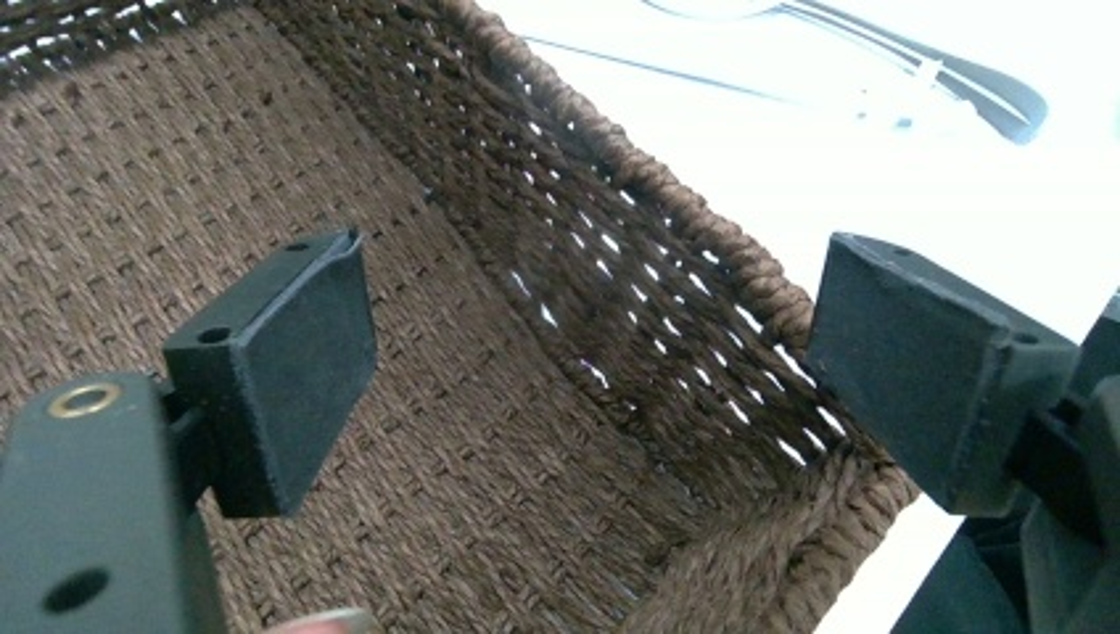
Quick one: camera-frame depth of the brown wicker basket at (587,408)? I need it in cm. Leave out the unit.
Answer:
23.0
